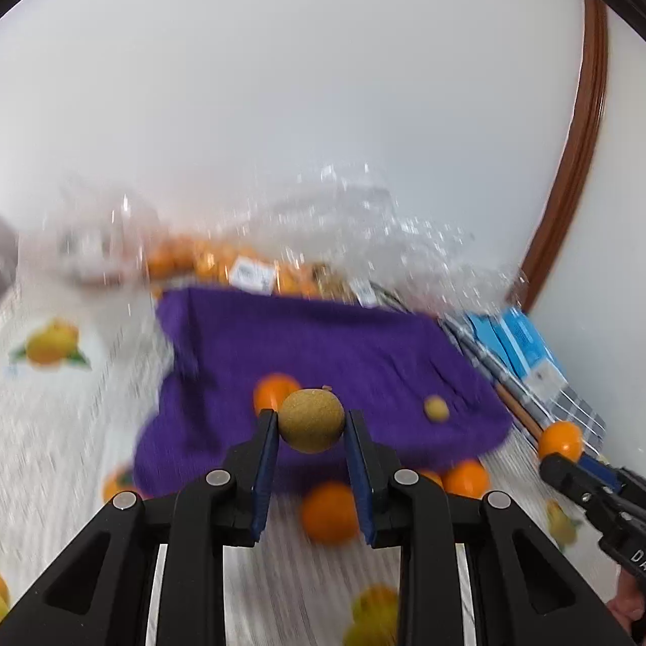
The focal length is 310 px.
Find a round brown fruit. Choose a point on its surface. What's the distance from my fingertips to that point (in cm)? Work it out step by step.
Where the fingertips would meet: at (309, 420), depth ~ 13.1 cm
Round brown fruit: at (312, 419), depth ~ 11.0 cm
Forward = object depth - fingertip depth = 11.0 - 13.1 = -2.1 cm
Right of the fingertips ~ 0.1 cm
Down from the fingertips ~ -0.6 cm
Straight-line distance = sqrt(forward**2 + right**2 + down**2) = sqrt((-2.1)**2 + 0.1**2 + (-0.6)**2) = 2.2 cm
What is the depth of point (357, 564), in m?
0.163
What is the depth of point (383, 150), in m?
0.429
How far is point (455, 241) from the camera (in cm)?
44.2
